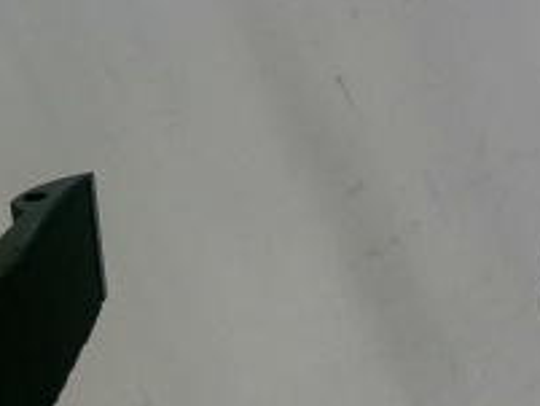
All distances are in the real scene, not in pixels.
The point at column 256, row 337 and the point at column 208, row 248 sit about 4.3 cm from each other.
Measured from the camera, the point at column 208, row 248 is 24.8 cm away.
Measured from the camera, the point at column 194, row 41 is 23.8 cm away.
The point at column 116, row 22 appears at a camera distance of 23.8 cm.
The point at column 294, row 106 appears at a camera distance of 24.0 cm.
In camera coordinates, the point at column 299, row 404 has a depth of 25.5 cm.
